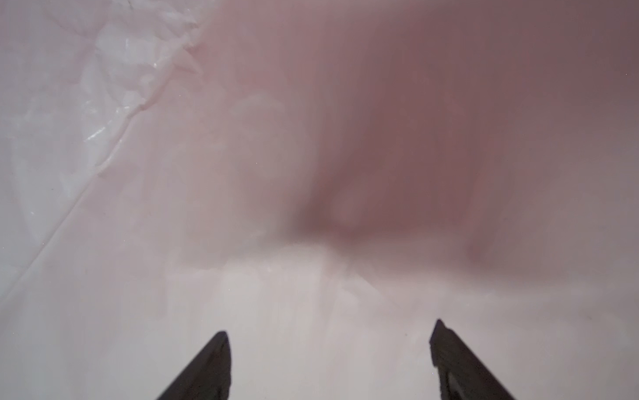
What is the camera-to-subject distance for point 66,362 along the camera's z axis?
185 mm

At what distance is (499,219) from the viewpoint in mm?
125

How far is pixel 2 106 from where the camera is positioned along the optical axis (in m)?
0.16

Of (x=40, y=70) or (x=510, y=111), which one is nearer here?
(x=510, y=111)

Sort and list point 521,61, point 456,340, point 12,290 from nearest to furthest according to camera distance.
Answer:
point 456,340 → point 521,61 → point 12,290

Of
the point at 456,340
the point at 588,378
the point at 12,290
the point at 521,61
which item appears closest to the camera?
the point at 456,340

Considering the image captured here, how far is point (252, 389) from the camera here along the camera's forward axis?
16.5cm

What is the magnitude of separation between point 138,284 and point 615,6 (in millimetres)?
241

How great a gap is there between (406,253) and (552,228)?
0.06 meters

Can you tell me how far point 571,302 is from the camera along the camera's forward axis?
0.13 metres

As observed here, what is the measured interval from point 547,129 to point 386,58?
71 millimetres

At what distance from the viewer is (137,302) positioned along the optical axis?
6.56 inches

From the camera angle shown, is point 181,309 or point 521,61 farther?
point 181,309

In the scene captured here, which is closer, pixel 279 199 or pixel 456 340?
pixel 456 340

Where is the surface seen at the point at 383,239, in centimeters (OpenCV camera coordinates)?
(3.0, 1.7, 13.6)

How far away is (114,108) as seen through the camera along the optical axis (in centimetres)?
14.5

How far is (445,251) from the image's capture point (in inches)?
5.19

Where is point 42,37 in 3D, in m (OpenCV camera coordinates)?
(-0.134, -0.074, 0.145)

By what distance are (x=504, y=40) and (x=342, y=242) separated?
0.10m

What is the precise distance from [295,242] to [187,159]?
6.3 cm

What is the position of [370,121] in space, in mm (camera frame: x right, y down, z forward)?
(22, -32, 125)

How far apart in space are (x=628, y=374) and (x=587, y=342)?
22 millimetres

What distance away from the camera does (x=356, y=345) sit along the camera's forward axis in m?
0.15
